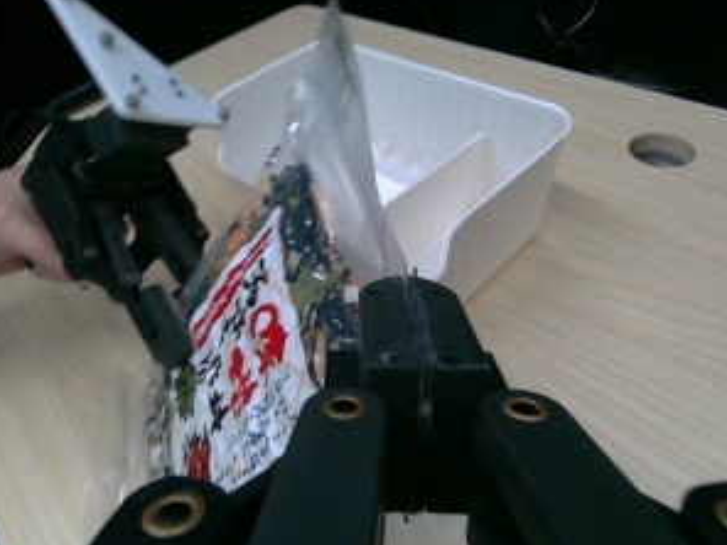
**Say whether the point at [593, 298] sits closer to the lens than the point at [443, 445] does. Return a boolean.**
false

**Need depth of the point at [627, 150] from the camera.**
around 18 inches

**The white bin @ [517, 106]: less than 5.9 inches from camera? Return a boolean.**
false

